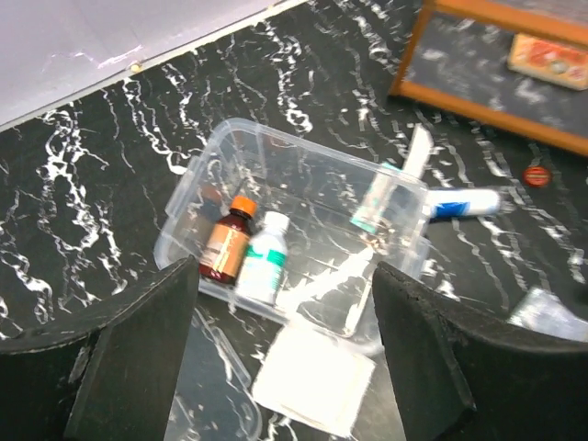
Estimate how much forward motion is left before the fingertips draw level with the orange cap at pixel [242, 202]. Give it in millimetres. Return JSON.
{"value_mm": 203}
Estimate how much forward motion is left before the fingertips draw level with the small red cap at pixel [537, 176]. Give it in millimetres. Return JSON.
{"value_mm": 252}
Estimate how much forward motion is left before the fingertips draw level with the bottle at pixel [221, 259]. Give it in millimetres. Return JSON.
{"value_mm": 137}
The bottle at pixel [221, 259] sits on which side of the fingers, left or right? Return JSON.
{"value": "left"}
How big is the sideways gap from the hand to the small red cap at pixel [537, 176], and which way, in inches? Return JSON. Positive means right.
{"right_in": 12.3}
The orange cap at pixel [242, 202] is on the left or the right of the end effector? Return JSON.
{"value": "left"}
